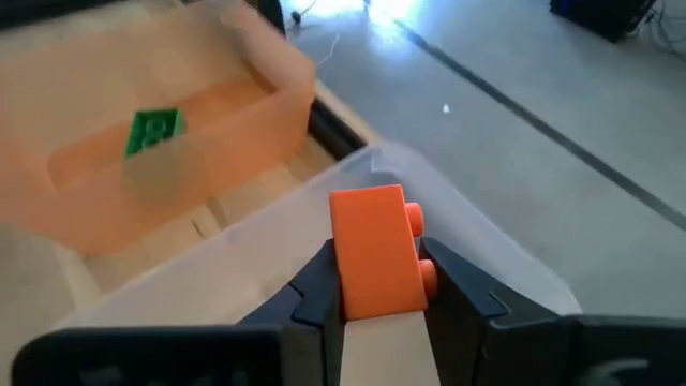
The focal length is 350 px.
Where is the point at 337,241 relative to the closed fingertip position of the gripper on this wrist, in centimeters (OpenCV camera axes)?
(-1.4, -0.6, -2.3)

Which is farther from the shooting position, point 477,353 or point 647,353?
point 477,353

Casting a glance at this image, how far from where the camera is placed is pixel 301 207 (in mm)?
241

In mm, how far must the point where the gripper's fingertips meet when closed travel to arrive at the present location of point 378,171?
98

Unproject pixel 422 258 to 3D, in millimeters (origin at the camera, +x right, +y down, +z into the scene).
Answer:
(19, 18, 93)

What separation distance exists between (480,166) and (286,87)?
127.8 centimetres

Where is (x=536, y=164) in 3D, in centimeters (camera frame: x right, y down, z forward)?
(77.5, -12.0, 143.4)

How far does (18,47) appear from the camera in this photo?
1.048 ft

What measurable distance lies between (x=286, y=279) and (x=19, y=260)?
0.529 feet

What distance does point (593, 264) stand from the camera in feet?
3.886

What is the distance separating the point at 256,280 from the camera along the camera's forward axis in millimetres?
208

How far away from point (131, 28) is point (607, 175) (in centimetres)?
169.8

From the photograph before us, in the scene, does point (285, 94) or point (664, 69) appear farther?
point (664, 69)

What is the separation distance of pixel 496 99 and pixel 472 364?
180.7cm

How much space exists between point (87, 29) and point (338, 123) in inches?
11.36

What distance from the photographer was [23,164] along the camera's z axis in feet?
0.734

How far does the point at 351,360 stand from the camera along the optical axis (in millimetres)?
186

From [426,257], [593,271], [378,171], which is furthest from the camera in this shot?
[593,271]

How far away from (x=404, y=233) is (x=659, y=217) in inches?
66.80

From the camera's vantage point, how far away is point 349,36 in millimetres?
1907

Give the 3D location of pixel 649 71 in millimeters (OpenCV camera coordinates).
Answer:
(1619, -661, 1859)

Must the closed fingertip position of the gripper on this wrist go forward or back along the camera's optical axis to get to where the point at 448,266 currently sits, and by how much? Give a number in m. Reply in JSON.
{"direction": "back", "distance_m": 0.026}

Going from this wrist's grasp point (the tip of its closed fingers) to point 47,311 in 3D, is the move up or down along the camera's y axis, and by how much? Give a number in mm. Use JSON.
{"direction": "down", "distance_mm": 47}

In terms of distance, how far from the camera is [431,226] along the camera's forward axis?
207 millimetres

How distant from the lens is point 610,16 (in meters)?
1.976

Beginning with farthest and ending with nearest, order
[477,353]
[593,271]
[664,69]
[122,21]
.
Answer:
[664,69] → [593,271] → [122,21] → [477,353]
